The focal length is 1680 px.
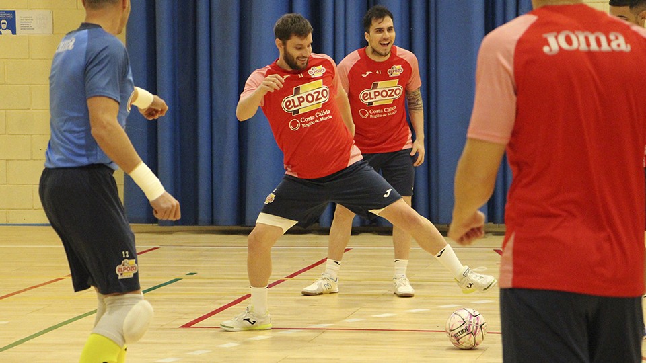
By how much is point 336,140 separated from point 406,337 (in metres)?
1.51

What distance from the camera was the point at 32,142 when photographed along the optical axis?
18.8m

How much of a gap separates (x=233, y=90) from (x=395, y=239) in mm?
5942

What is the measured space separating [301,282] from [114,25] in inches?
261

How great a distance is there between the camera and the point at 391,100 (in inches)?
484

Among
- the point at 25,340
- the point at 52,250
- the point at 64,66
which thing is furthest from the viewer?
the point at 52,250

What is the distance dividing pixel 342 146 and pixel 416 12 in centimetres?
730

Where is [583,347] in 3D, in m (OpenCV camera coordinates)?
(0.55, 0.35, 3.52)

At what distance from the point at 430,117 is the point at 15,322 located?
25.8 feet

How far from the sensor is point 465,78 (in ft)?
55.3

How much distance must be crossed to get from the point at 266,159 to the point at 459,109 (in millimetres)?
2040

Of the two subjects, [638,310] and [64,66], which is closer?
[638,310]

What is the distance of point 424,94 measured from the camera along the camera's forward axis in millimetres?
17172

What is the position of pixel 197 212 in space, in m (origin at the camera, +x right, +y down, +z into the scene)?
(-1.34, 0.33, 17.87)

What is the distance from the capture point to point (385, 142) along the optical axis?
39.7 feet

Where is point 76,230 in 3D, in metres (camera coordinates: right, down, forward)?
(-0.83, 0.16, 5.63)

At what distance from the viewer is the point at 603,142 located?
3494 millimetres

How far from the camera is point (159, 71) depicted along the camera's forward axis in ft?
56.9

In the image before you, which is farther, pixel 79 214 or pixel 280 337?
pixel 280 337

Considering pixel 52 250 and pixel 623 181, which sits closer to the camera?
pixel 623 181

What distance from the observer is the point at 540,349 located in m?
3.50

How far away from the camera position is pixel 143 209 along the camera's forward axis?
58.2 feet

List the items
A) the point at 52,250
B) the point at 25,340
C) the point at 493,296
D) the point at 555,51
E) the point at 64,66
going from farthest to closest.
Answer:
the point at 52,250, the point at 493,296, the point at 25,340, the point at 64,66, the point at 555,51
